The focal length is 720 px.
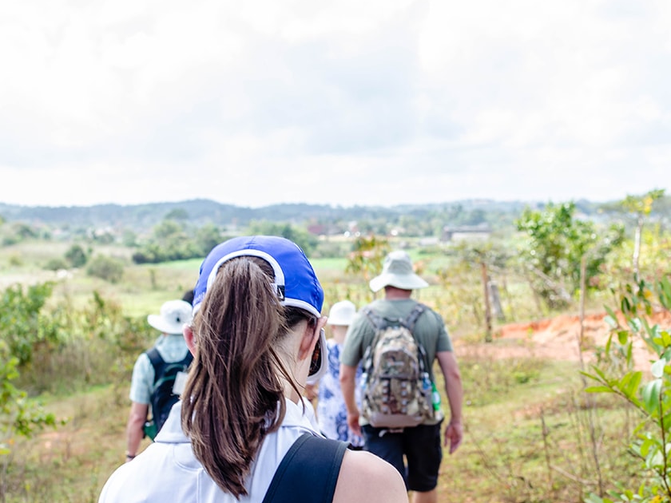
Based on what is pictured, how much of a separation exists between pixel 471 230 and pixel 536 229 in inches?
345

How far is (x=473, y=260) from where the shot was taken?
14.9 m

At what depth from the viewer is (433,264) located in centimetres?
1464

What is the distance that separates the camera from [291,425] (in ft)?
3.66

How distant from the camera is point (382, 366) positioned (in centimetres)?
361

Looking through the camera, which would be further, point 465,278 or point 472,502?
point 465,278

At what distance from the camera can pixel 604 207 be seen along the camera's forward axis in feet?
80.7

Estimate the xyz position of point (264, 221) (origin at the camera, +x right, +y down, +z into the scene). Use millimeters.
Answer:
(-3129, -1310, 31426)

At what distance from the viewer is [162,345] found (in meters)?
4.04

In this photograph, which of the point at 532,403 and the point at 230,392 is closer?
the point at 230,392

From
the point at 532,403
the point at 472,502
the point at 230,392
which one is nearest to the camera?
the point at 230,392

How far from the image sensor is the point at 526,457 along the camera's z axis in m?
5.96

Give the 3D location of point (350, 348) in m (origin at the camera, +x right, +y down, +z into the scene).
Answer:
(0.08, 0.52, 3.87)

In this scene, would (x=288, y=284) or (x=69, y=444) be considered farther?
(x=69, y=444)

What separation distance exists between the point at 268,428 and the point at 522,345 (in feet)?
36.0

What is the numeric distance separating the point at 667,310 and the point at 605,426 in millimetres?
3411

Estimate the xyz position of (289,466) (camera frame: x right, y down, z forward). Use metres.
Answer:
(-0.07, 0.31, 1.05)

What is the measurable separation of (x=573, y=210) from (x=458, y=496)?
14.0 m

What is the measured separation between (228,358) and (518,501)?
4.35 m

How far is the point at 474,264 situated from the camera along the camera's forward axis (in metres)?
15.1

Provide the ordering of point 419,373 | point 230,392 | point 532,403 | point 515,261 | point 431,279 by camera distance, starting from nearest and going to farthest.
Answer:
point 230,392 → point 419,373 → point 532,403 → point 431,279 → point 515,261

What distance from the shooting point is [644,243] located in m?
17.1

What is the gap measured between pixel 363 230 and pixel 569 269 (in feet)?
25.0
